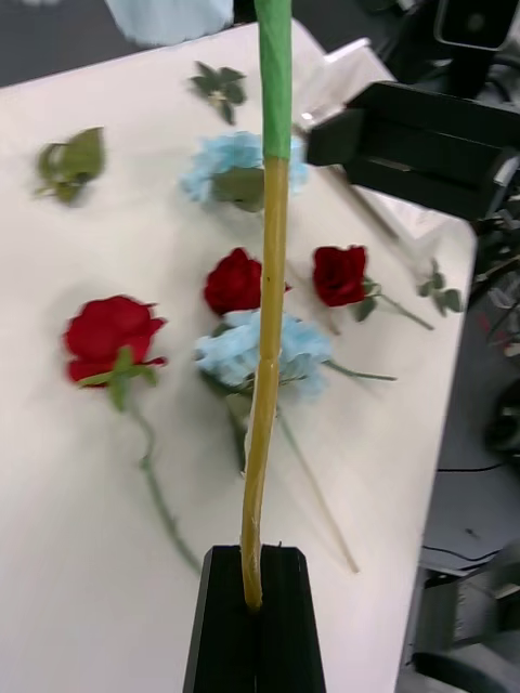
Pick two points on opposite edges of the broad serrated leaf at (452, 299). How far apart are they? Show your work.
Actual span ≈ 4.7 cm
Opposite edges: (451, 289), (454, 311)
Apparent span = √((454 - 451)² + (311 - 289)²) = 22 px
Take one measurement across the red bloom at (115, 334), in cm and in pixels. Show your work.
Actual span ≈ 7.9 cm
Opposite edges: (66, 345), (161, 325)
Apparent span = √((161 - 66)² + (345 - 325)²) = 97 px
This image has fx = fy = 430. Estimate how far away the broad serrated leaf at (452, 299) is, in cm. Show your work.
Distance from the camera = focal length × actual span / apparent span = 430 × 4.7 / 22 = 91.9 cm
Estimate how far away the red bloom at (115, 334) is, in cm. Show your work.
Distance from the camera = focal length × actual span / apparent span = 430 × 7.9 / 97 = 35.0 cm
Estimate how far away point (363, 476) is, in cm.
53.1
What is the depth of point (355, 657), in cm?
42.5
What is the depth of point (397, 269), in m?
0.80
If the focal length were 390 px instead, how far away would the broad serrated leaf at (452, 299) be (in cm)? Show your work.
Distance from the camera = focal length × actual span / apparent span = 390 × 4.7 / 22 = 83.3 cm
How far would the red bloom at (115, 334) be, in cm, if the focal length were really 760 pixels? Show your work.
Distance from the camera = focal length × actual span / apparent span = 760 × 7.9 / 97 = 61.9 cm
